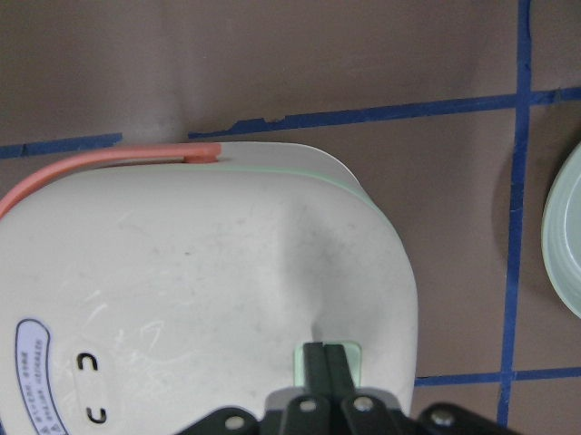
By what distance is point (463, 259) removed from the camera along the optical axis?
13.38 inches

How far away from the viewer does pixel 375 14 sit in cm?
29.1

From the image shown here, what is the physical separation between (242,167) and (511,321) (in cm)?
29.6

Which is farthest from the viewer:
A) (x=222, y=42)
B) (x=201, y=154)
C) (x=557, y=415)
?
(x=557, y=415)

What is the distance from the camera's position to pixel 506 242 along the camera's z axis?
334 millimetres

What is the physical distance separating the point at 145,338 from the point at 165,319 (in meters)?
0.011

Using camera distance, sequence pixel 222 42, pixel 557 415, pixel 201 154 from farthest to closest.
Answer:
pixel 557 415
pixel 222 42
pixel 201 154

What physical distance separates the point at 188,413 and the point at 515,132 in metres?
0.286

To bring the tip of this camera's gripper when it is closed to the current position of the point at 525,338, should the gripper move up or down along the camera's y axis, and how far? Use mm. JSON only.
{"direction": "down", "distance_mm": 46}

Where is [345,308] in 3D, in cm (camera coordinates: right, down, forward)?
(1.8, 3.5, 15.6)

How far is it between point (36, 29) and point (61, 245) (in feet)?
0.762

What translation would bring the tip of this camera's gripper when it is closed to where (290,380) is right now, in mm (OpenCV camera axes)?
(-13, 4, 3)

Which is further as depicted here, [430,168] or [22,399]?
[430,168]

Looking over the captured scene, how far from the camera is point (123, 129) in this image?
0.321m

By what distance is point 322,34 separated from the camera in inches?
11.65

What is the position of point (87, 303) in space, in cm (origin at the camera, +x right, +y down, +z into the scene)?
(-7.7, 3.3, 15.5)

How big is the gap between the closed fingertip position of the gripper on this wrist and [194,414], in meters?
0.056

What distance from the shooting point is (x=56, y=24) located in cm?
30.1

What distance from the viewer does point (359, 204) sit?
160 mm

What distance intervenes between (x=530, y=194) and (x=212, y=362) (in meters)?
0.277

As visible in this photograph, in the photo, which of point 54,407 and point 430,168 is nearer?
point 54,407

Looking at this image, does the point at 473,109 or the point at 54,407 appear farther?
the point at 473,109

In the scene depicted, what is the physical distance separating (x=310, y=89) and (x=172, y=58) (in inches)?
4.04

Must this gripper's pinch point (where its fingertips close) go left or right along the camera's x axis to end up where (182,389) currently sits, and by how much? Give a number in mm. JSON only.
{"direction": "left", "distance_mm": 55}

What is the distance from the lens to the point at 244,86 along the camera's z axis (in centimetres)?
30.8

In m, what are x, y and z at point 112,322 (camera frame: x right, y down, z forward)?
(-0.069, 0.040, 0.157)

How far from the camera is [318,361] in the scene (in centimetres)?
14.2
